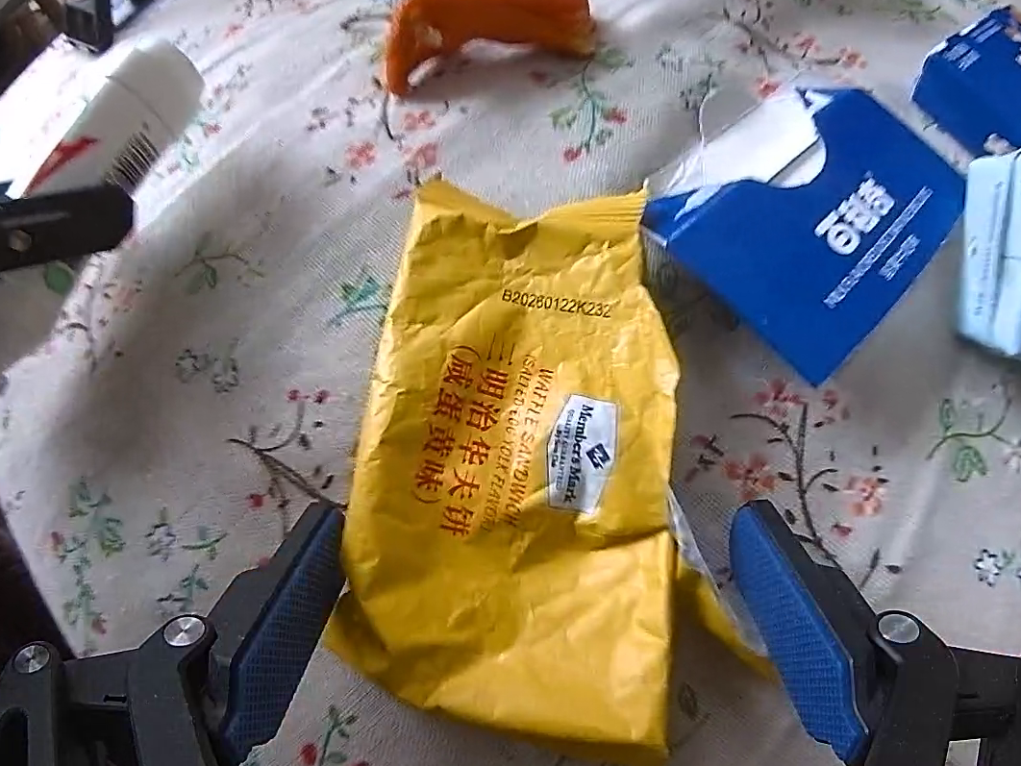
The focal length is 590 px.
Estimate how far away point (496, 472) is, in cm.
11.3
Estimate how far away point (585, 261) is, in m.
0.13
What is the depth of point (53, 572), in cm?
11.5
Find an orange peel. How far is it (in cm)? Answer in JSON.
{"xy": [490, 30], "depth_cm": 16.1}
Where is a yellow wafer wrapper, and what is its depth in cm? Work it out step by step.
Position in the image: (529, 448)
Edge pixels: (360, 432), (669, 484)
Size in pixels = sqrt((669 - 360)**2 + (484 - 432)**2) = 313 px
Physical size ~ 6.0 cm
Distance = focal length * physical size / size in pixels = 590 * 6.0 / 313 = 11.3 cm
